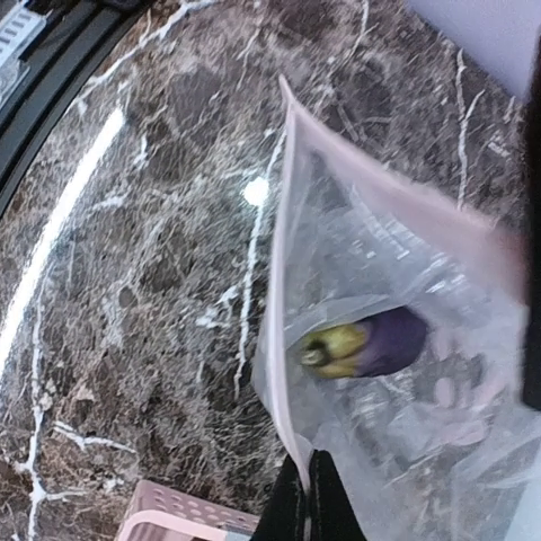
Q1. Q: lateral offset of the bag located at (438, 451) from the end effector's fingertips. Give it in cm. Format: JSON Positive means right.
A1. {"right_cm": 14.5}

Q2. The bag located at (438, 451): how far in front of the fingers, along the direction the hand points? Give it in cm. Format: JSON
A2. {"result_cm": 19.6}

